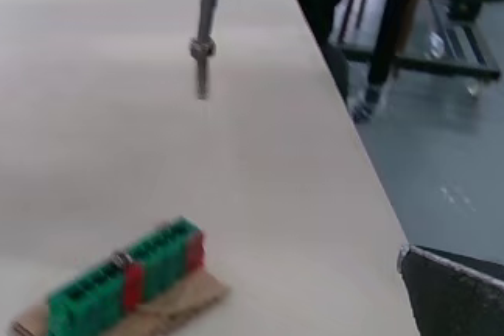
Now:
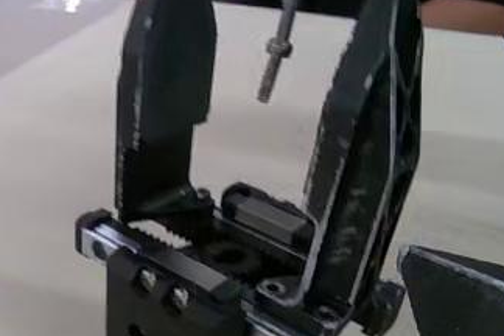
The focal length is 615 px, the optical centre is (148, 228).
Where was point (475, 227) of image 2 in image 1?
[157, 83]
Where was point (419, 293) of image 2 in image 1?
on the gripper
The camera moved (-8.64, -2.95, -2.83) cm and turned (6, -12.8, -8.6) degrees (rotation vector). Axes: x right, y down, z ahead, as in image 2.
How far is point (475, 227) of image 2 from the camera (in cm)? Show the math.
Same point in image 1: (157, 83)
Lens distortion: small
With the camera's turn undone = (157, 83) rotated by (-6, 12.8, 8.6) degrees = (313, 159)
Disparity in x = 313 − 475 = -162 px
Pixels from centre = 313 − 148 = 165 px
Depth = (focal length × move right − pixels from centre × move ahead) / disparity = (615 × (-8.64) − 165 × (-2.83)) / (-162) = (-5313.6 − (-466.95)) / (-162) = -4846.65 / (-162) = 29.9 cm
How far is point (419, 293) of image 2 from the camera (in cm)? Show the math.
Same point in image 1: it moves with the camera, so can't triangulate
Depth ≈ 9.6 cm
